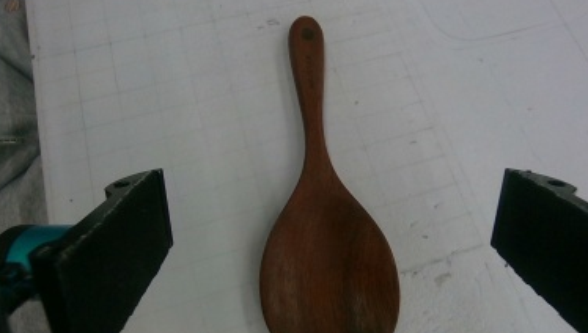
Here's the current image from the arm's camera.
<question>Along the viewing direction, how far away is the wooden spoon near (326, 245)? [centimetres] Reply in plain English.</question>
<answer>Maybe 18.4 centimeters.</answer>
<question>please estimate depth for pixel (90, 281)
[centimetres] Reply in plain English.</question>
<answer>I'd say 5.7 centimeters.</answer>
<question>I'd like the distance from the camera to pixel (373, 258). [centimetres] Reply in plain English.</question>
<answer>About 18.2 centimeters.</answer>
